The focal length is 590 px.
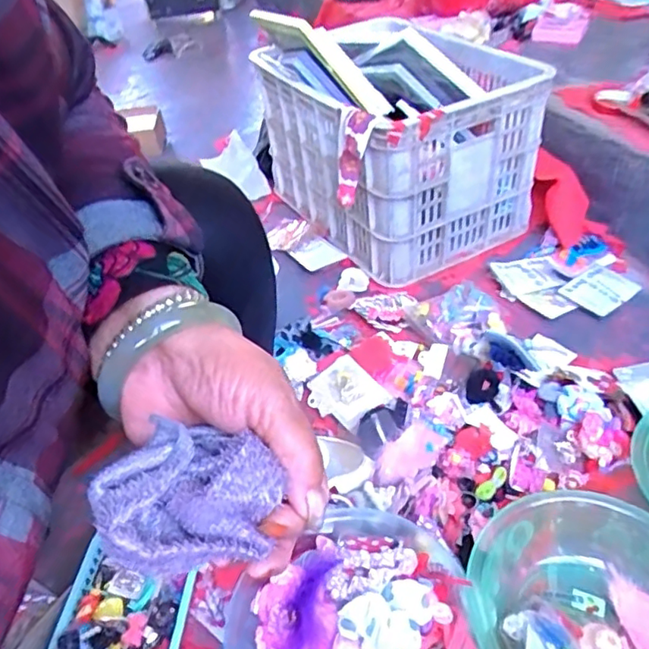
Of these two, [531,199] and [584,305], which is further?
[531,199]

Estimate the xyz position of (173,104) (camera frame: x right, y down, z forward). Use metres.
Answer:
(-0.651, -0.948, 2.519)

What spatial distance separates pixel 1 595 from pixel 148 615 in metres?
0.441

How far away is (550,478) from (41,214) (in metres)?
0.663

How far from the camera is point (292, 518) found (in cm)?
25.1

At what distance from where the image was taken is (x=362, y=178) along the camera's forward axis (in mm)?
974

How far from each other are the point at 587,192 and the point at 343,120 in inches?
19.86

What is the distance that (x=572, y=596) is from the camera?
621 millimetres

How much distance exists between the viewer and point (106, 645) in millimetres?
587

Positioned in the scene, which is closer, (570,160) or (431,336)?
(431,336)

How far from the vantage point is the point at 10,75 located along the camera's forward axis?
23.2 centimetres

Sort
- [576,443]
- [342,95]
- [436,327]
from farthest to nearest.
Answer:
[342,95], [436,327], [576,443]

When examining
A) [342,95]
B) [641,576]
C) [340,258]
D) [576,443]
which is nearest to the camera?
[641,576]

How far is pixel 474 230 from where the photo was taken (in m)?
1.074

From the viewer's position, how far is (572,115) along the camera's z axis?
3.615 feet

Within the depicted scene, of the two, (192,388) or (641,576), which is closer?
(192,388)

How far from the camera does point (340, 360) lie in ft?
2.926

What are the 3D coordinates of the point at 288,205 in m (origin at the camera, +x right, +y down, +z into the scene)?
(-0.082, -0.271, 1.336)

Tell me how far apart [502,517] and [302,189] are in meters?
0.822

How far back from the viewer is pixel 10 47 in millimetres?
230

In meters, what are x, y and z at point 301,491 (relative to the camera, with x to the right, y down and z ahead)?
(-0.010, 0.071, 0.250)

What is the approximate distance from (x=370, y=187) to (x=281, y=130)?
1.160ft

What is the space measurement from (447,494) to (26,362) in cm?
54.0
